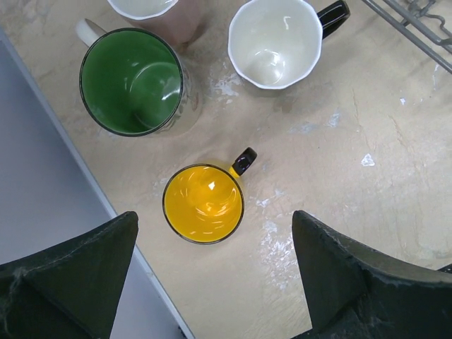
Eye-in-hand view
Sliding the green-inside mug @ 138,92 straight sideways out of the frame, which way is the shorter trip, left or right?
Left.
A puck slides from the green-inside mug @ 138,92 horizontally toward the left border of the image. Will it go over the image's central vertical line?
No.
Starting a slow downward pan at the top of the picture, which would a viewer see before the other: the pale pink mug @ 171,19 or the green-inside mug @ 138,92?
The pale pink mug.
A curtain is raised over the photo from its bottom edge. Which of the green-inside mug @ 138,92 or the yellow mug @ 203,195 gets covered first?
The yellow mug.
